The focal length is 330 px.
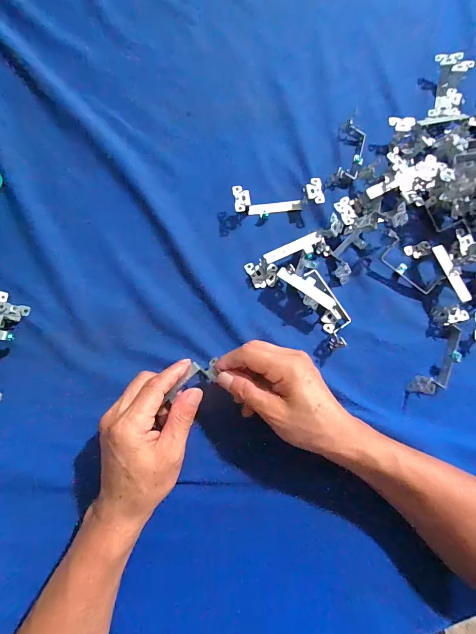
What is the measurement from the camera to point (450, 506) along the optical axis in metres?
0.279

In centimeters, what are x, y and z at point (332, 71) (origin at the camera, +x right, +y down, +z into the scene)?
(13.5, -35.0, 46.4)

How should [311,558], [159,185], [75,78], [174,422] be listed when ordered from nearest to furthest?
[174,422] → [311,558] → [159,185] → [75,78]

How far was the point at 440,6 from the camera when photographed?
1.632ft

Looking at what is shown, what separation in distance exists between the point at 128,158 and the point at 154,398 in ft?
0.994

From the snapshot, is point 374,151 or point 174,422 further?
point 374,151

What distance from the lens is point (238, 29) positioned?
48.6 centimetres

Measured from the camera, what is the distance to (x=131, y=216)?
39.3 centimetres

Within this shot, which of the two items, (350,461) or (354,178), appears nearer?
(350,461)

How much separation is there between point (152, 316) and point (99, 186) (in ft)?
0.584

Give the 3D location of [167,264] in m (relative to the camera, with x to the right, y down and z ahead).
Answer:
(-0.082, -0.061, 0.382)

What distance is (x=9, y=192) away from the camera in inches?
15.67

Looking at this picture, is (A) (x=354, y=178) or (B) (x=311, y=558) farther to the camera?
(A) (x=354, y=178)

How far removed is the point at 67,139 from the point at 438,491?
1.829 ft

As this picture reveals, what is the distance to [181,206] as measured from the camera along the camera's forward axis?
40.0 centimetres

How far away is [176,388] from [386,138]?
42.2 centimetres

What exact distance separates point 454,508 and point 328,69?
0.553 meters

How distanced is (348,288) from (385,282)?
0.046m

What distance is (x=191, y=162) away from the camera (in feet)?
1.370

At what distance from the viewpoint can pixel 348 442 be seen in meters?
0.284

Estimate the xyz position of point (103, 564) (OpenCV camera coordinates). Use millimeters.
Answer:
(-109, 201, 264)

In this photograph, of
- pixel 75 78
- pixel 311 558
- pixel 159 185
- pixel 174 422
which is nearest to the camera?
pixel 174 422

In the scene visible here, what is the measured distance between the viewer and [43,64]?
1.466ft
